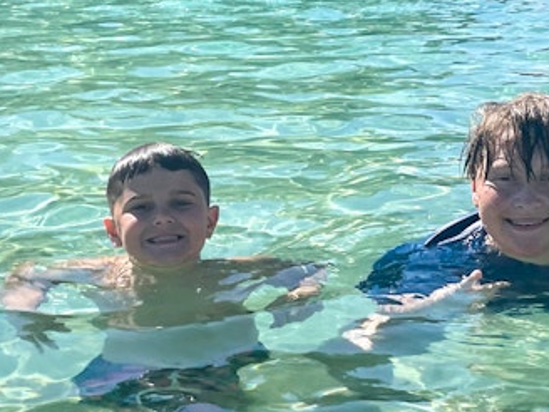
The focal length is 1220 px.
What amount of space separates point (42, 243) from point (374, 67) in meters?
4.65

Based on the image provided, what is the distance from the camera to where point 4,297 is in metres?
4.20

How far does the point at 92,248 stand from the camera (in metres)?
5.00

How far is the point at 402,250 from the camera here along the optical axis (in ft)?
13.6

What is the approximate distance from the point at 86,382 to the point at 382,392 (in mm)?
844

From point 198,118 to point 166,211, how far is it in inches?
141

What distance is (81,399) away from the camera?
3.48 metres

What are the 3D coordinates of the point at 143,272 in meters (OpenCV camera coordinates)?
(-0.43, 0.22, 4.12)

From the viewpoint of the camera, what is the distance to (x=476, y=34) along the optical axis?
11.0 metres

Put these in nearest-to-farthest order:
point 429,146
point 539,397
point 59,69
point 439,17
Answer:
point 539,397 → point 429,146 → point 59,69 → point 439,17

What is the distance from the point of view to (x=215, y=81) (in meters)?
8.77

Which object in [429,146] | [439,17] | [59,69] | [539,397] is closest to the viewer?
[539,397]

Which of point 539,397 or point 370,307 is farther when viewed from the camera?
point 370,307

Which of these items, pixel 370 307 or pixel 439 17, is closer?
pixel 370 307

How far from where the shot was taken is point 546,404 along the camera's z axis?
3.26 metres

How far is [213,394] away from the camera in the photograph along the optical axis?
340cm

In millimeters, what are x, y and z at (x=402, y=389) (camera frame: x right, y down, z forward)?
(360, 516, 3420)

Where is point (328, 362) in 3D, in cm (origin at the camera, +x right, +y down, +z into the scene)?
(16, 47, 367)

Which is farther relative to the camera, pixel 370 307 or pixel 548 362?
pixel 370 307

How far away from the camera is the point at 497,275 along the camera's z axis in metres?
3.89

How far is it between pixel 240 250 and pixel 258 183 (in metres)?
0.99

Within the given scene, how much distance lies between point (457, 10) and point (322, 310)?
369 inches

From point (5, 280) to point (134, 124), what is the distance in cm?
285
